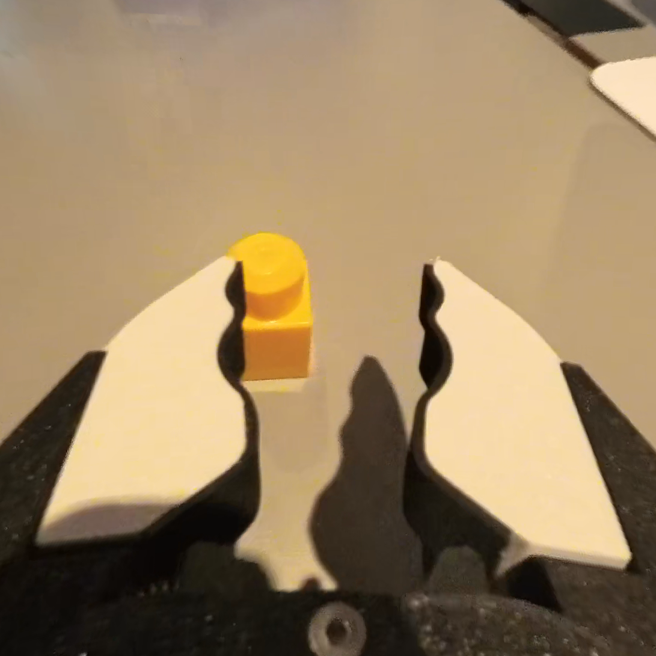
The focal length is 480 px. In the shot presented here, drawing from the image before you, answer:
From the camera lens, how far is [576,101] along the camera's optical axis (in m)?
0.336

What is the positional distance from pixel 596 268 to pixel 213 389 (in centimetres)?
23.1

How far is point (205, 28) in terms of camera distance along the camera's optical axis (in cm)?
35.6

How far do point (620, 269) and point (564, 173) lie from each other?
77mm

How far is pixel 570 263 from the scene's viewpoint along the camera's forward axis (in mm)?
247

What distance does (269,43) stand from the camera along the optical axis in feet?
1.151

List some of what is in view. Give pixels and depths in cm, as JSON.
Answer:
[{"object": "yellow block", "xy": [275, 310], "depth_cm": 16.3}, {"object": "table", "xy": [69, 122], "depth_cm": 28.0}]

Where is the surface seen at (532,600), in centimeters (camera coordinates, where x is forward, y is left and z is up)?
(6.4, -2.6, -3.4)

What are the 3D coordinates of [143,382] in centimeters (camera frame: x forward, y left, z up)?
(8.4, 3.2, -0.8)

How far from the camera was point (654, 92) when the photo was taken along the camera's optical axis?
13.52 inches

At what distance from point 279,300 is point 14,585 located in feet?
0.360

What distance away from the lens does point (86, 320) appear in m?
0.207

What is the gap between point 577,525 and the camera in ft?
0.211

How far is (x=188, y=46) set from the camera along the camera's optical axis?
340 mm
